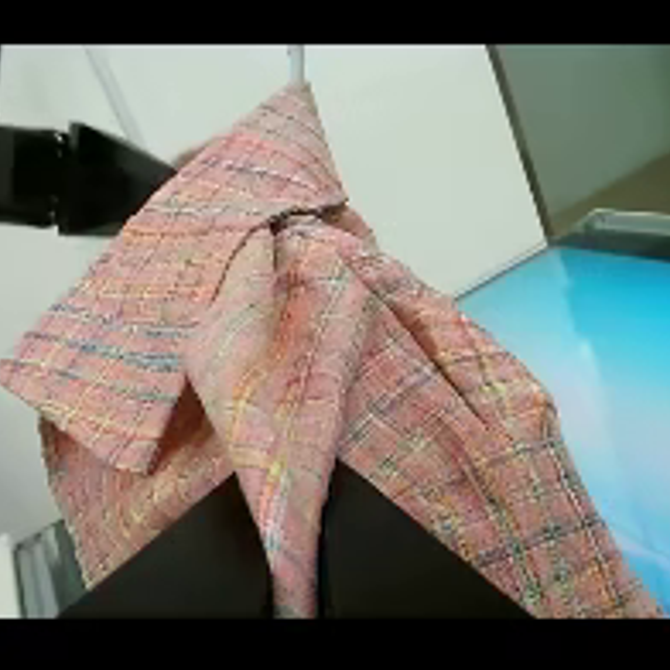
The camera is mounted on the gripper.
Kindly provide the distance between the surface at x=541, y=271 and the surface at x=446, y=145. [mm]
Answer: 254 mm
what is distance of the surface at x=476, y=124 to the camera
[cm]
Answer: 129 cm
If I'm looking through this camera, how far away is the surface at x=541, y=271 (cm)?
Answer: 129 cm
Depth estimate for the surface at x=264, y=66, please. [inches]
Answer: 42 in
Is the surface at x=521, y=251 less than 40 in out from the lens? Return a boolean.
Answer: False
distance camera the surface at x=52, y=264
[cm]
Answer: 107 cm
